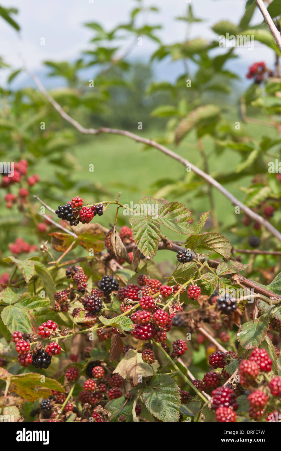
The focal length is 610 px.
farthest of pixel <76, 239> and the green leaf at <163, 398> = pixel <76, 239>
camera depth of pixel <41, 361> = 60.4 centimeters
pixel <140, 371> depth (from camera) = 59.8 centimeters
pixel <11, 315> camera distance = 65.1 centimeters
